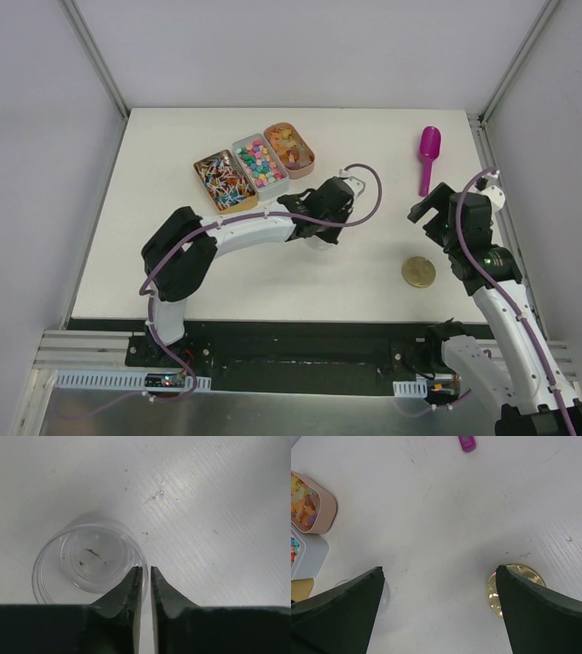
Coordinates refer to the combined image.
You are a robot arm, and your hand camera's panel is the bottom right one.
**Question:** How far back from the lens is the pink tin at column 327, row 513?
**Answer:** about 0.431 m

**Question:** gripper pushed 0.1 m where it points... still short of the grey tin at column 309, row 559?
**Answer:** yes

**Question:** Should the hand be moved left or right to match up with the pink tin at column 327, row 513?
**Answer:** left

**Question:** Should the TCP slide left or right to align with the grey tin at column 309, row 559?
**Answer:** left

